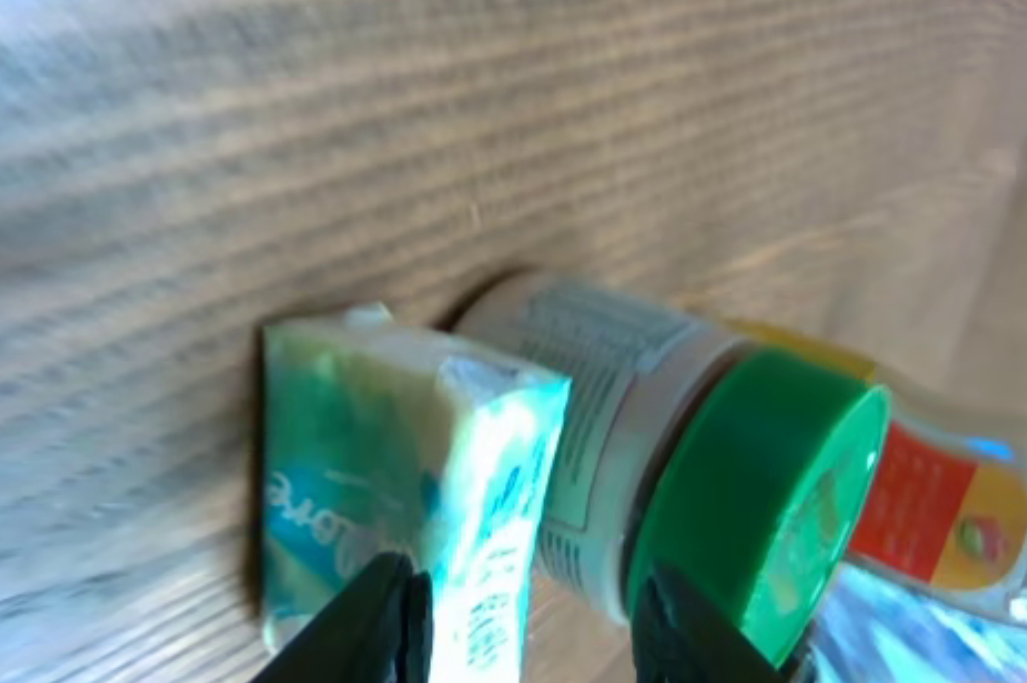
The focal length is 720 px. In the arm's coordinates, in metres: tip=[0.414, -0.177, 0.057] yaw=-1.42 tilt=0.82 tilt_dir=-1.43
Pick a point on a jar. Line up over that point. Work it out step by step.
Jar: at (699, 500)
Where the gripper would land: (379, 494)
Gap right in the image: about 0.041 m
Gap up in the image: about -0.006 m
Image right, in the arm's axes = (cos(yaw), sin(yaw)) = (cos(-1.42), sin(-1.42)) = (0.150, -0.989)
Image up, in the arm's axes = (-sin(yaw), cos(yaw)) = (0.989, 0.150)
Move = gap right * image right + gap up * image up = 0.041 * (0.150, -0.989) + (-0.006) * (0.989, 0.150) = (0.000, -0.041) m
Goal = tip + move = (0.414, -0.177) + (0.000, -0.041) = (0.414, -0.218) m
Length of the move = sqrt(0.000^2 + (-0.041)^2) = 0.041 m
Lined up already (within 0.02 m)? 0.041 >= 0.02, so no
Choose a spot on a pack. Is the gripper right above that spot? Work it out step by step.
Pack: at (400, 469)
Where the gripper would land: (379, 494)
Gap right in the image: about 0.003 m
Gap up in the image: about 0.004 m
Image right, in the arm's axes = (cos(yaw), sin(yaw)) = (cos(-1.42), sin(-1.42)) = (0.150, -0.989)
Image up, in the arm's axes = (-sin(yaw), cos(yaw)) = (0.989, 0.150)
Move = gap right * image right + gap up * image up = 0.003 * (0.150, -0.989) + 0.004 * (0.989, 0.150) = (0.004, -0.002) m
Goal = tip + move = (0.414, -0.177) + (0.004, -0.002) = (0.418, -0.179) m
Length of the move = sqrt(0.004^2 + (-0.002)^2) = 0.004 m
Lined up (within 0.02 m)? 0.004 < 0.02, so yes
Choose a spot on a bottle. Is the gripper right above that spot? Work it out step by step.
Bottle: at (963, 524)
Where the gripper would land: (379, 494)
Gap right in the image: about 0.140 m
Gap up in the image: about -0.058 m
Image right, in the arm's axes = (cos(yaw), sin(yaw)) = (cos(-1.42), sin(-1.42)) = (0.150, -0.989)
Image up, in the arm's axes = (-sin(yaw), cos(yaw)) = (0.989, 0.150)
Move = gap right * image right + gap up * image up = 0.140 * (0.150, -0.989) + (-0.058) * (0.989, 0.150) = (-0.036, -0.147) m
Goal = tip + move = (0.414, -0.177) + (-0.036, -0.147) = (0.378, -0.324) m
Length of the move = sqrt((-0.036)^2 + (-0.147)^2) = 0.151 m
Lined up (within 0.02 m)? 0.151 >= 0.02, so no
